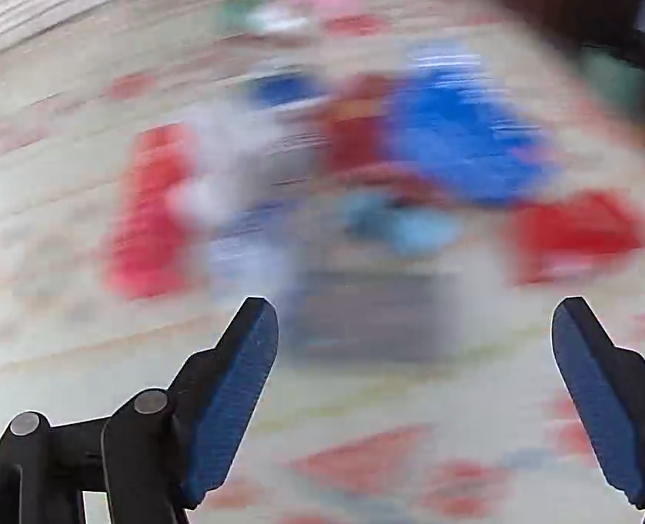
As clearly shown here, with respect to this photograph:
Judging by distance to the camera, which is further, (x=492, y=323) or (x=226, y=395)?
(x=492, y=323)

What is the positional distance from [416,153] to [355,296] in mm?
87

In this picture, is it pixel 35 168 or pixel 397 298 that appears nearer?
pixel 397 298

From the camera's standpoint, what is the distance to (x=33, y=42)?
21.91 inches

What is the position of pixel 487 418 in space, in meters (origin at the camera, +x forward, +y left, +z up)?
(0.220, -0.079, -0.082)

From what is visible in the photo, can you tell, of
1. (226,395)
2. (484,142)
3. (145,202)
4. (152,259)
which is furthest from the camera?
(145,202)

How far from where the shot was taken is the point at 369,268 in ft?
0.912

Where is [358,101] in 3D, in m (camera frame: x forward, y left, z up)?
(0.329, -0.024, 0.116)

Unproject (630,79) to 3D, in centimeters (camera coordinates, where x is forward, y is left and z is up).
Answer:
(114.2, -93.5, 54.0)

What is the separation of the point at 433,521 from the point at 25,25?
0.799 meters

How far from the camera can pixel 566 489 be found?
0.626 feet

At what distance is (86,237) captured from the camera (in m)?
0.325

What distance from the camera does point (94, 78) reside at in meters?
0.453

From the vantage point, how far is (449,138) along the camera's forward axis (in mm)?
247

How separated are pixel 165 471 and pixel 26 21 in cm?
77.7

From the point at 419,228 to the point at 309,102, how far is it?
0.138m

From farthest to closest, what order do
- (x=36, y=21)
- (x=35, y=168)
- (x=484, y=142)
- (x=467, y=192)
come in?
(x=36, y=21), (x=35, y=168), (x=467, y=192), (x=484, y=142)

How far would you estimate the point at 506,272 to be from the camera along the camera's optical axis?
0.263 m

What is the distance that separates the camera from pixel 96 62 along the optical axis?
474 millimetres

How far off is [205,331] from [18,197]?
243mm

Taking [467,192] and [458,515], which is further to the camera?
[467,192]

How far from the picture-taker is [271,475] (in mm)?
221

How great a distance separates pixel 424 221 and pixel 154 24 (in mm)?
442
